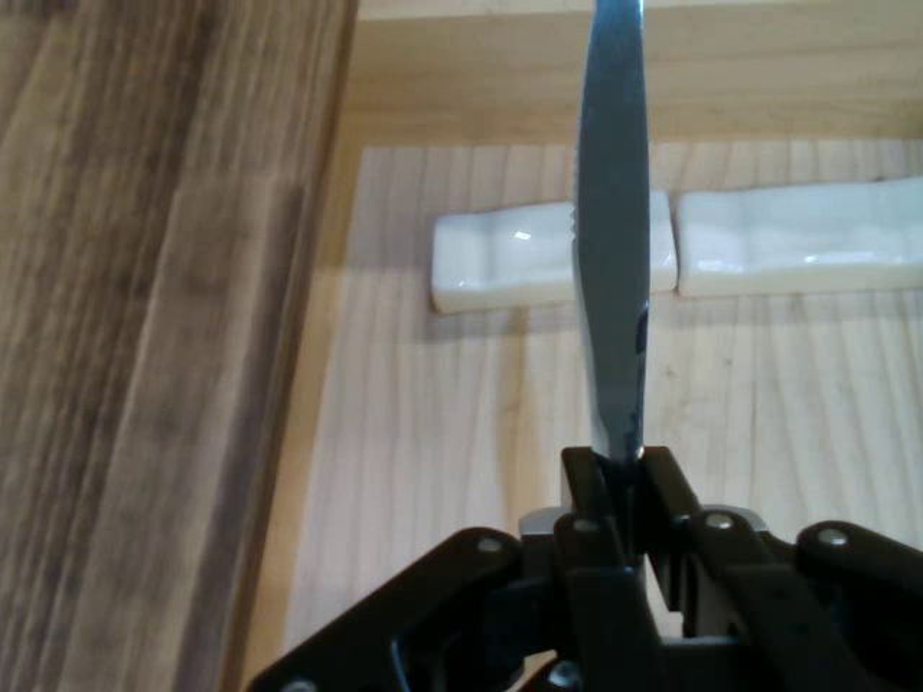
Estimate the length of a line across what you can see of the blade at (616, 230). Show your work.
Actual size: about 1.2 cm
Edges: (576, 230), (648, 230)
Size in the image = 648 - 576 = 72 px
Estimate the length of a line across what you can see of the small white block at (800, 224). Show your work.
Actual size: about 4.5 cm
Edges: (799, 187), (803, 292)
Size in the image = sqrt((803 - 799)^2 + (292 - 187)^2) = 105 px
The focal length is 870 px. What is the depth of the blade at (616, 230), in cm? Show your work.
Distance = focal length * actual size / size in the image = 870 * 1.2 / 72 = 14.5 cm
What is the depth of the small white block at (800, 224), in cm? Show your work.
Distance = focal length * actual size / size in the image = 870 * 4.5 / 105 = 37.3 cm
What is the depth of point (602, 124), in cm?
14.6
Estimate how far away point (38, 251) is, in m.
0.313
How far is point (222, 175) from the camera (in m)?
0.310
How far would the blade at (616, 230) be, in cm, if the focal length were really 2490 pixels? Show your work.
Distance = focal length * actual size / size in the image = 2490 * 1.2 / 72 = 41.5 cm
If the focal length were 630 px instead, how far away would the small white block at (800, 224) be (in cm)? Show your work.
Distance = focal length * actual size / size in the image = 630 * 4.5 / 105 = 27.0 cm
